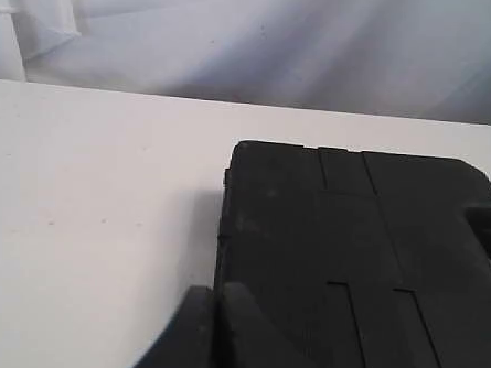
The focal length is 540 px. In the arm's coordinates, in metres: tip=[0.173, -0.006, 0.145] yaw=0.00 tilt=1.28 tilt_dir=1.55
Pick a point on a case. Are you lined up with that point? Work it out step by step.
Case: at (380, 280)
Where the gripper would land if it went straight down: below the picture
Offset right in the picture: about 0.106 m
Offset up in the picture: about 0.148 m
Picture right, in the arm's axes = (cos(yaw), sin(yaw)) = (cos(0.00), sin(0.00)) = (1.000, 0.000)
Picture up, in the arm's axes = (-sin(yaw), cos(yaw)) = (0.000, 1.000)
Move = offset right * picture right + offset up * picture up = 0.106 * (1.000, 0.000) + 0.148 * (0.000, 1.000) = (0.106, 0.148) m
Target = tip + move = (0.173, -0.006) + (0.106, 0.148) = (0.279, 0.142) m
Distance to move = sqrt(0.106^2 + 0.148^2) = 0.182 m
Lined up (within 0.02 m)? 0.182 >= 0.02, so no
